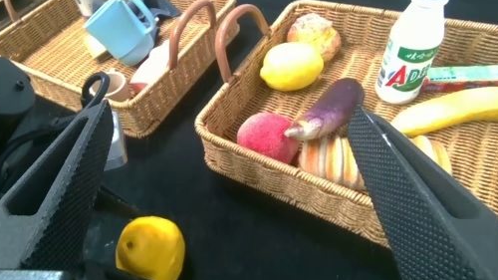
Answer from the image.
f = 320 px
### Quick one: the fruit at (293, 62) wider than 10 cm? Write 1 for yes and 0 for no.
0

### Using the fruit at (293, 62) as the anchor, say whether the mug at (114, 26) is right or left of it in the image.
left

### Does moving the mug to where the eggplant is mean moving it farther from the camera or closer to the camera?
closer

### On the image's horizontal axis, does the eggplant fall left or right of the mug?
right

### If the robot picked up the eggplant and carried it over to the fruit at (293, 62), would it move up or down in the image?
up

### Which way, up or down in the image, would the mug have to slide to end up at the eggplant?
down

